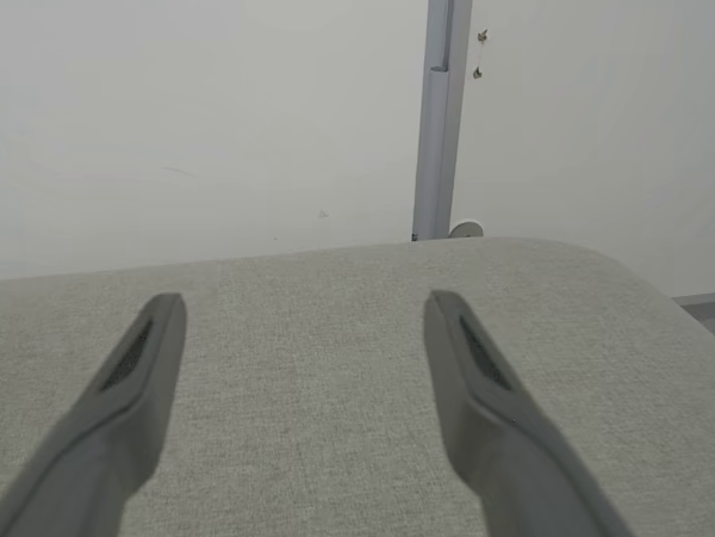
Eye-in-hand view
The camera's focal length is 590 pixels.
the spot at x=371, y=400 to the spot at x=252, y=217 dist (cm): 33.5
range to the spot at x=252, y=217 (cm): 61.5
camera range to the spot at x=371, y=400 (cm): 32.6
